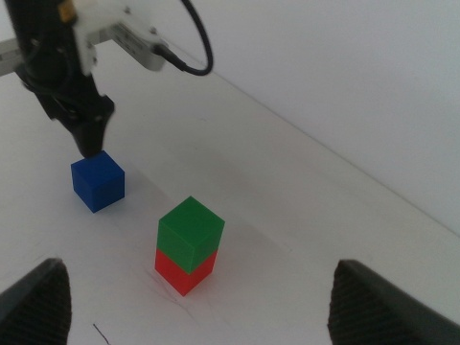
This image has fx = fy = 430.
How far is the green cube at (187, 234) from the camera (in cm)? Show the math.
Physical size ≈ 6.8 cm
Edges: (168, 257), (209, 210)
Apparent size = √((209 - 168)² + (257 - 210)²) = 62 px
Distance = focal length × physical size / apparent size = 430 × 6.8 / 62 = 47.2 cm
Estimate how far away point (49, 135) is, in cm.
66.1
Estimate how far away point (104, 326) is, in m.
0.47
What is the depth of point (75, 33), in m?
0.38
